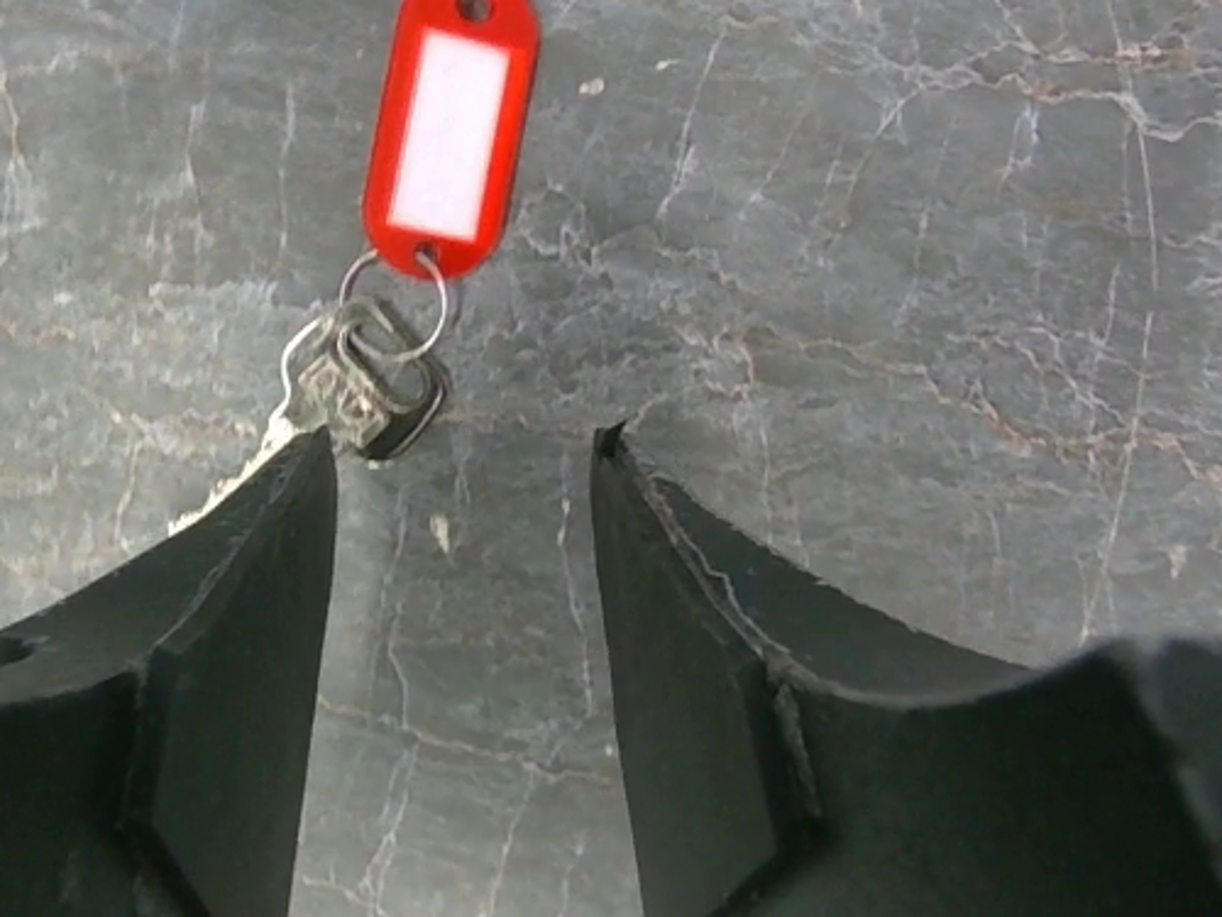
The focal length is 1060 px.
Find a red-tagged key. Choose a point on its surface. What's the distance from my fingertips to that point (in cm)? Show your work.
Where the fingertips would meet: pixel (462, 455), depth ≈ 15.0 cm
Red-tagged key: pixel (460, 69), depth ≈ 16.2 cm
Forward = object depth - fingertip depth = 16.2 - 15.0 = 1.2 cm
Right of the fingertips ≈ 0.0 cm
Down from the fingertips ≈ -5.8 cm
Total distance = √(forward² + right² + down²) = √(1.2² + 0.0² + (-5.8)²) = 5.9 cm
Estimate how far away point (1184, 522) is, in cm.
16.9
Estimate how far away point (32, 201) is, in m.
0.169
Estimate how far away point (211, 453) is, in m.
0.171
